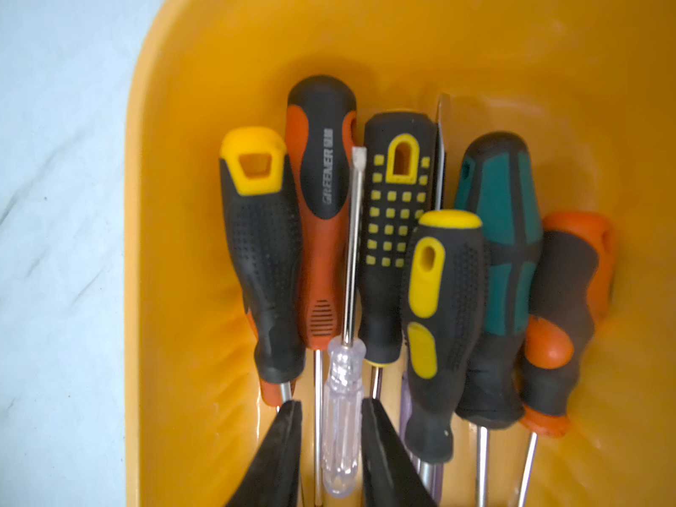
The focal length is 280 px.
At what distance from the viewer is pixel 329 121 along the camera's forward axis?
97 mm

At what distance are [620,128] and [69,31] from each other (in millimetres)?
256

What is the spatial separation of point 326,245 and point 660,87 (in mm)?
104

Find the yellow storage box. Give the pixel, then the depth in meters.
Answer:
(595, 109), 0.099 meters

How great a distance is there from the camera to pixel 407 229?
0.098 metres

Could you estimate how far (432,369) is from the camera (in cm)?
9.1

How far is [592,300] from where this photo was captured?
0.094 m

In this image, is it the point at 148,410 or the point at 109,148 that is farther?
the point at 109,148

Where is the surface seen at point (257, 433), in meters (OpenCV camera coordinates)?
(-0.044, 0.092, 0.154)

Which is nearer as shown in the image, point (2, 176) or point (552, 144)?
point (552, 144)

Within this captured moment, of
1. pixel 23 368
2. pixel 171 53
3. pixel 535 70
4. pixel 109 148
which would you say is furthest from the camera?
pixel 23 368

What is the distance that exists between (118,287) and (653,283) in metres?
0.237

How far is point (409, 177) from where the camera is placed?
0.311 ft

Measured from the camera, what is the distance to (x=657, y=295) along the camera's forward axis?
0.087 metres

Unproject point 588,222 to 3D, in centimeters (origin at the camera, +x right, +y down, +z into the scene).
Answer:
(8.1, -0.9, 9.4)

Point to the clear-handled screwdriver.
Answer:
(342, 382)

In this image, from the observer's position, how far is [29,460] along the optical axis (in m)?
0.195

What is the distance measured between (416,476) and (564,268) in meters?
0.077

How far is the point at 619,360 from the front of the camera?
0.096 meters
